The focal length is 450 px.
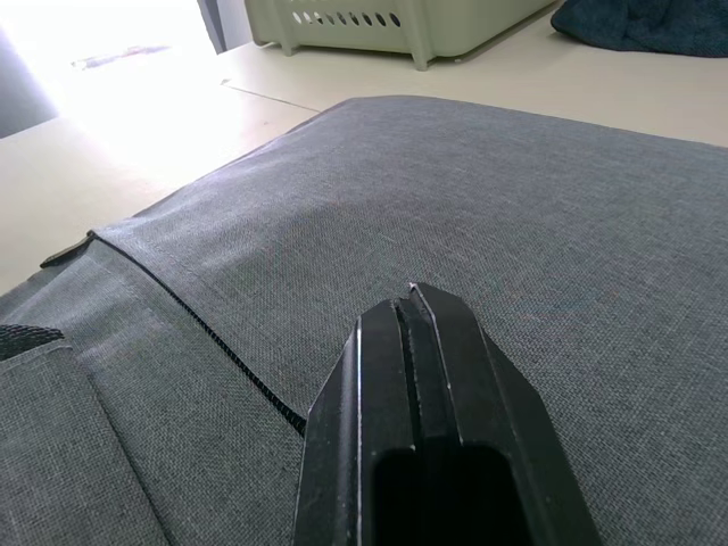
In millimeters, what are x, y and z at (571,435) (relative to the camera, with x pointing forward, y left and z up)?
(81, -38, -30)

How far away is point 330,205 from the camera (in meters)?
0.154

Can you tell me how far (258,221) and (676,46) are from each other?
348mm

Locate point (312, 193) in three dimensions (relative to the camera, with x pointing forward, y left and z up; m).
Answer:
(0.164, 0.019, 0.029)

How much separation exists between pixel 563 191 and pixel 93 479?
5.75 inches

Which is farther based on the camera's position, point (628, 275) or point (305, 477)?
point (628, 275)

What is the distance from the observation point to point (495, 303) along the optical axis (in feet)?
0.355

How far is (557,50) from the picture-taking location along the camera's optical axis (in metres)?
0.365

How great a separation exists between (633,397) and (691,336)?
2.2 centimetres

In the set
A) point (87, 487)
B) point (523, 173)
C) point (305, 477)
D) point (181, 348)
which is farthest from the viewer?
point (523, 173)

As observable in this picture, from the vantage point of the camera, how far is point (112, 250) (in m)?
0.183

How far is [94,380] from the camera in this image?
11.7 centimetres

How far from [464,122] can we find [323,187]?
7.8 cm

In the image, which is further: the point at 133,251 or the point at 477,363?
the point at 133,251

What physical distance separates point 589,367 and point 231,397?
7.7 centimetres

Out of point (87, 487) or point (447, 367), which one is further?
point (87, 487)

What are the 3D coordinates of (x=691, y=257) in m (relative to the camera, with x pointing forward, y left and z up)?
(0.112, -0.082, 0.004)

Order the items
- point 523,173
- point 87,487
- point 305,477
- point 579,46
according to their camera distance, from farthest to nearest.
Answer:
1. point 579,46
2. point 523,173
3. point 87,487
4. point 305,477

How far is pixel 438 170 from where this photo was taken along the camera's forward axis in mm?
166

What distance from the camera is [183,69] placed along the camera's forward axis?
1.962 feet

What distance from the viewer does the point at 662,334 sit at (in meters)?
0.094

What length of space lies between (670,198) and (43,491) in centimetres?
17.6

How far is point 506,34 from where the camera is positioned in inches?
16.65
